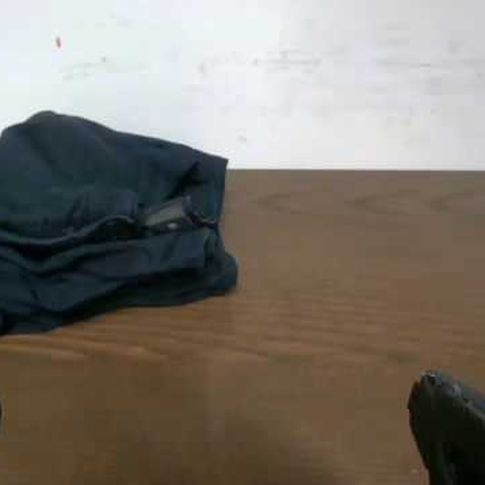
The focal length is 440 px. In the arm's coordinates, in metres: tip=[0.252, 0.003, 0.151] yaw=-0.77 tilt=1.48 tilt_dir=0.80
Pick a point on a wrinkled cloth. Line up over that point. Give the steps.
Wrinkled cloth: pixel (62, 235)
Going straight down, the gripper lands: below the picture
Offset right in the picture ≈ -0.103 m
Offset up in the picture ≈ 0.209 m
Picture right, in the arm's axes = (cos(yaw), sin(yaw)) = (cos(-0.77), sin(-0.77)) = (0.718, -0.696)
Picture up, in the arm's axes = (-sin(yaw), cos(yaw)) = (0.696, 0.718)
Move = offset right × picture right + offset up × picture up = -0.103 × (0.718, -0.696) + 0.209 × (0.696, 0.718) = (0.072, 0.222) m
Target = tip + move = (0.252, 0.003) + (0.072, 0.222) = (0.324, 0.225) m
Distance to move = √(0.072² + 0.222²) = 0.233 m
Lined up already (within 0.02 m)? 0.233 ≥ 0.02, so no
